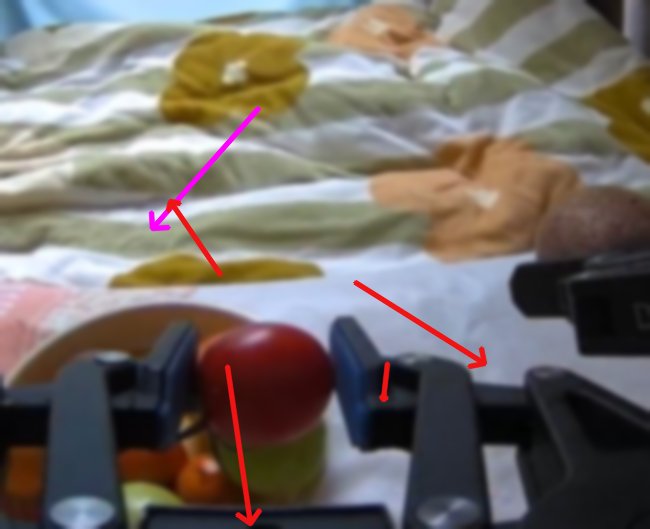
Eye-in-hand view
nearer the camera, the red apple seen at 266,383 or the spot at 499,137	red apple seen at 266,383
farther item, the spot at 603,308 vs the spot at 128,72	spot at 128,72
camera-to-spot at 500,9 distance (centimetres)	108.3
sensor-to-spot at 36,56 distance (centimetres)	116.8
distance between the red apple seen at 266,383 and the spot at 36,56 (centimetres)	128.4
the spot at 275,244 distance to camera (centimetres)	73.8
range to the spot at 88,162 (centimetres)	84.9
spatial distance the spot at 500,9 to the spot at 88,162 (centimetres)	80.1
